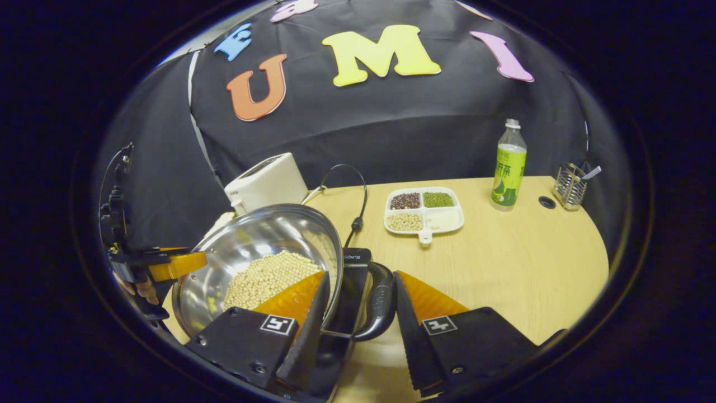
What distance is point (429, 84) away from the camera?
0.402 meters

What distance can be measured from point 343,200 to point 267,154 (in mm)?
418

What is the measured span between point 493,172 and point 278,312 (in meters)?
0.705

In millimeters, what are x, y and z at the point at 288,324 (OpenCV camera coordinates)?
(-34, 65, 63)

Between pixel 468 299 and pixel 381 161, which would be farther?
pixel 381 161

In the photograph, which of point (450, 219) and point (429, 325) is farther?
point (450, 219)

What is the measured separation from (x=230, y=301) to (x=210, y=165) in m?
0.794

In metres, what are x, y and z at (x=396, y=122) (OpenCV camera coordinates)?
(0.117, -0.298, 0.497)

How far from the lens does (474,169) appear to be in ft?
1.700

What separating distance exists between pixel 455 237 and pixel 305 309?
0.915 ft

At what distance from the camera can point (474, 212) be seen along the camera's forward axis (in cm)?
31.9

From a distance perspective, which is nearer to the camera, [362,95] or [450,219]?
[450,219]

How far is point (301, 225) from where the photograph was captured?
7.93 inches

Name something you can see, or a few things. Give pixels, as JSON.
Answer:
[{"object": "cooktop", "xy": [358, 274]}]

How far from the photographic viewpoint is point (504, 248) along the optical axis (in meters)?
0.221

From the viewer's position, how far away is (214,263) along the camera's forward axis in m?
0.189

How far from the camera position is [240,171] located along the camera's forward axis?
671 millimetres

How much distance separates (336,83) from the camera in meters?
0.459
